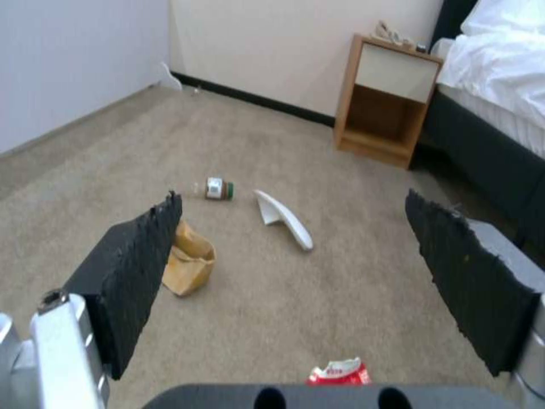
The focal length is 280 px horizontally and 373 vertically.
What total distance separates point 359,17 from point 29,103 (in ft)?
5.072

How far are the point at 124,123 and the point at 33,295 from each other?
2.618ft

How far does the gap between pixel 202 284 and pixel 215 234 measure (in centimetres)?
16.6

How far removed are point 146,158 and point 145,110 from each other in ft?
1.406

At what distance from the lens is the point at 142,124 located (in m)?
1.271

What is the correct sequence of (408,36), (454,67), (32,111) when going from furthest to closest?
(408,36)
(454,67)
(32,111)

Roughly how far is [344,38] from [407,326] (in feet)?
4.317

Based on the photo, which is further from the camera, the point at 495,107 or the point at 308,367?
the point at 495,107

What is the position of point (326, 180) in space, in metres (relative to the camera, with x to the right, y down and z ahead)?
(0.233, -0.081, 1.223)

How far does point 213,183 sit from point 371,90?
3.804ft

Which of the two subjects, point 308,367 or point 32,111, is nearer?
point 308,367

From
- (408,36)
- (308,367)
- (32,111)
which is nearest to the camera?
(308,367)

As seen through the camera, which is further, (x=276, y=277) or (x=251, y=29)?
(x=251, y=29)

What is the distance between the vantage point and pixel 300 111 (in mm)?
1794

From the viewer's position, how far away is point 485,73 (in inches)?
38.95

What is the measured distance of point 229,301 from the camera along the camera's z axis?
0.658 meters

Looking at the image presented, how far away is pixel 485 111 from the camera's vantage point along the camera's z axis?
995mm

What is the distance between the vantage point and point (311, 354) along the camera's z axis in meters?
0.601

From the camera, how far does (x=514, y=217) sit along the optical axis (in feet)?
2.646

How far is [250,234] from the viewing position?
2.790 feet

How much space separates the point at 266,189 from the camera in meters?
1.067

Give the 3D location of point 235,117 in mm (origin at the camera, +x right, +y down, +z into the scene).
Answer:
(-217, -374, 1574)

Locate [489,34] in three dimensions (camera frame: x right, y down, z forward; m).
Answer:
(0.860, -0.508, 1.094)
